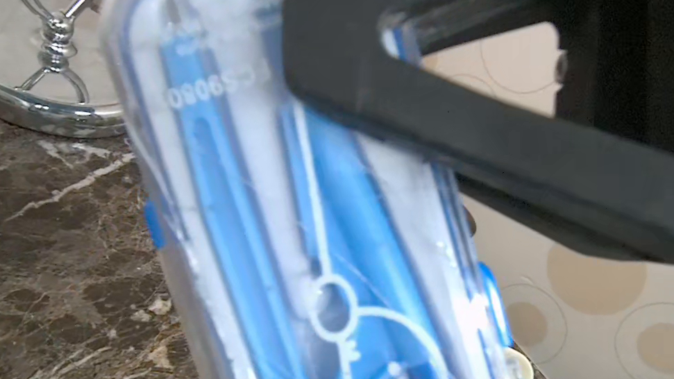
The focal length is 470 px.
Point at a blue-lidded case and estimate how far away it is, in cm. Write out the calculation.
Position in the image: (334, 292)
Edge pixels: (199, 370), (488, 272)
Size in pixels = sqrt((488 - 199)**2 + (370 - 272)**2) = 305 px
Physical size ~ 5.0 cm
Depth = focal length * physical size / size in pixels = 470 * 5.0 / 305 = 7.7 cm
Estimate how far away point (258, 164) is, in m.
0.074
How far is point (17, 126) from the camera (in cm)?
32.1
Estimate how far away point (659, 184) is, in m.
0.062
